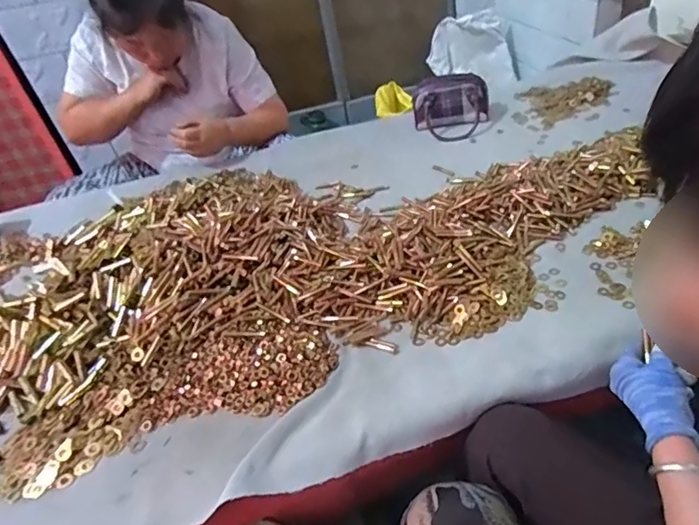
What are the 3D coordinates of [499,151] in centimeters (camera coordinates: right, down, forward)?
(33.7, -24.3, 106.2)

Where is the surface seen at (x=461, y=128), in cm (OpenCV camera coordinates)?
(27.0, -31.4, 114.8)

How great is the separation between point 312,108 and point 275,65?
201mm

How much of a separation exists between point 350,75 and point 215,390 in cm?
173.0

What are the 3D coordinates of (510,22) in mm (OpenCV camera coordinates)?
(591, -863, 1752)

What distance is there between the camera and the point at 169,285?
29.75 inches

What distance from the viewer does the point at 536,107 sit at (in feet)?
3.777

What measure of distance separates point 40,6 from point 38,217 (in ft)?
2.695

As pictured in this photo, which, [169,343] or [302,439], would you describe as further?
[169,343]

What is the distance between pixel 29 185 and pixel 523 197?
167.1 centimetres

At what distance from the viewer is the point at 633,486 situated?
55.2 centimetres

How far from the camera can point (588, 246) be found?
2.444 feet

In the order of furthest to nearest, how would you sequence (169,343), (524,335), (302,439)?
(169,343) > (524,335) > (302,439)

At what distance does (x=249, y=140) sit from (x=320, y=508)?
0.909m

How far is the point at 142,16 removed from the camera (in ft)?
3.669

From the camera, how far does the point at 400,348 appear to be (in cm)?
66.1

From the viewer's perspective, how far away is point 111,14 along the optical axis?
112.5cm

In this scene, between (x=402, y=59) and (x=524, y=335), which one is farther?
(x=402, y=59)

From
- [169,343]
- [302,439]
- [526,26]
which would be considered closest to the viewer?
[302,439]

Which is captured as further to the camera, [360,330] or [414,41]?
[414,41]

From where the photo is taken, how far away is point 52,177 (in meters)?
1.844

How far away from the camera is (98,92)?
4.278 feet

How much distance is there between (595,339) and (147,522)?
1.846 ft
